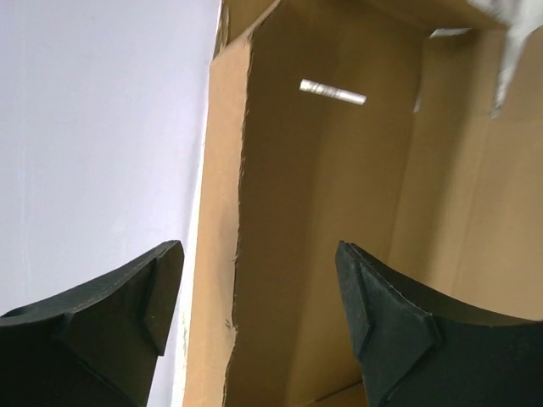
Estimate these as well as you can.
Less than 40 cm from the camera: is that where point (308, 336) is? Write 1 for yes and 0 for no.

1

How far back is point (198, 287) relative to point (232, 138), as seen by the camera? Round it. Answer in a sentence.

How much farther point (198, 287) is than point (232, 138) from the camera: 3 cm.

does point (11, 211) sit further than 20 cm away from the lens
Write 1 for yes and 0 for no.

1

